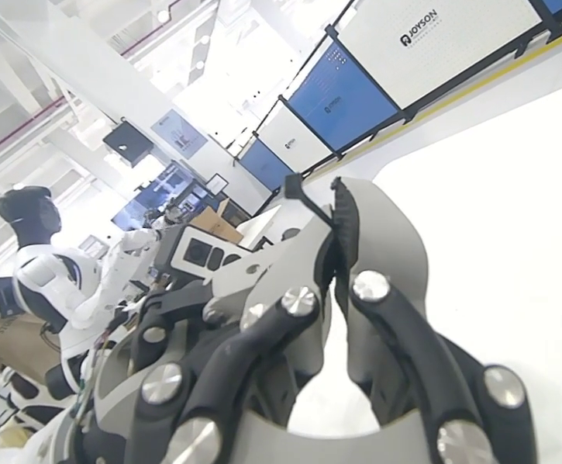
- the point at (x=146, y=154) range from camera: 4.50 m.
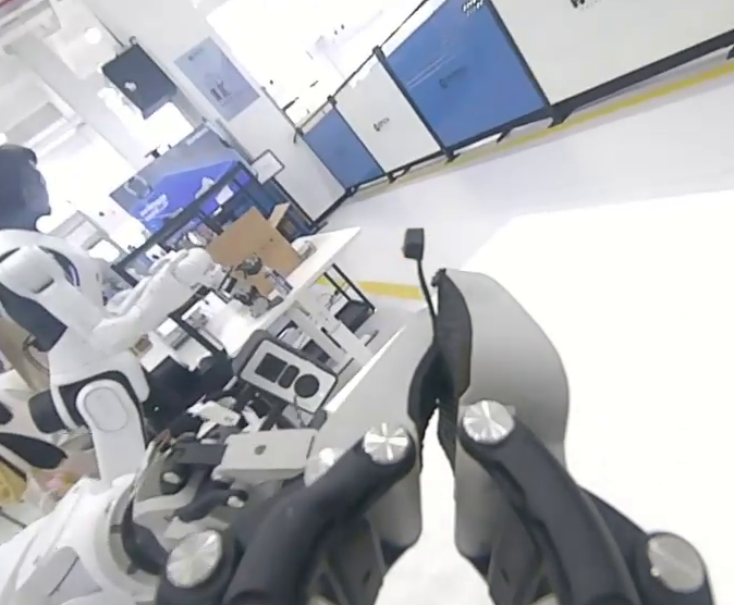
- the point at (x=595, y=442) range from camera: 0.33 m.
